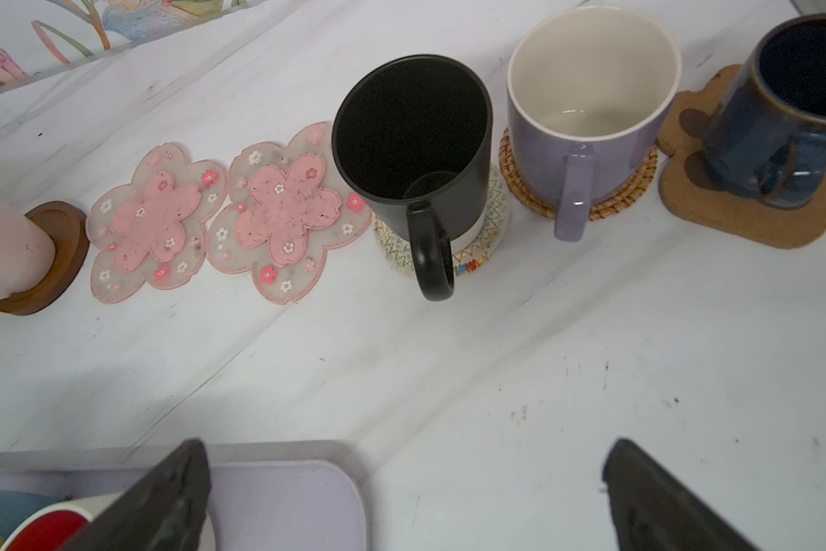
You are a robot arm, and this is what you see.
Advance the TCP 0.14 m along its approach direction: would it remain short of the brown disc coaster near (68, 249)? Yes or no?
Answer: Yes
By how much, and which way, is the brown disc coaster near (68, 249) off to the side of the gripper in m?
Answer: 0.317 m to the left
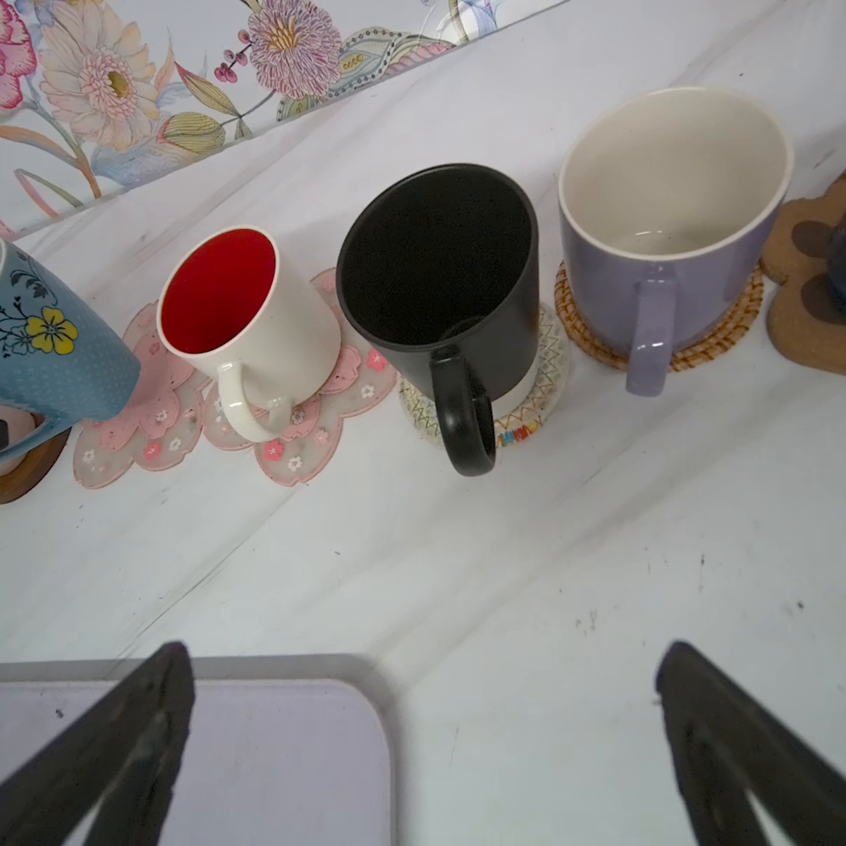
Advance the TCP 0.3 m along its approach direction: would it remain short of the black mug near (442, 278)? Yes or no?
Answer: No
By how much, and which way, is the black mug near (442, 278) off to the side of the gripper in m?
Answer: 0.015 m to the right
